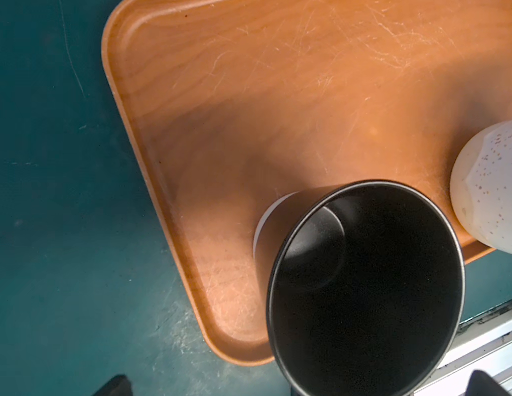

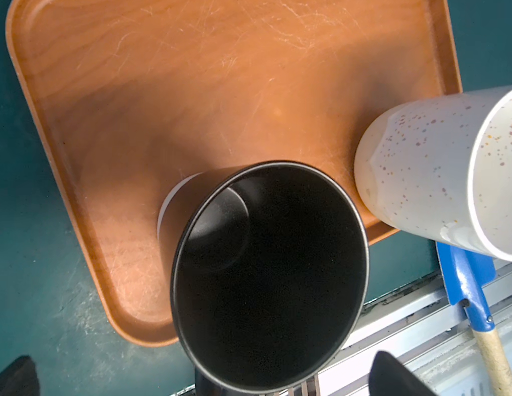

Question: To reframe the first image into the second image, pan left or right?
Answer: right

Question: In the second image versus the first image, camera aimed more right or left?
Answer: right

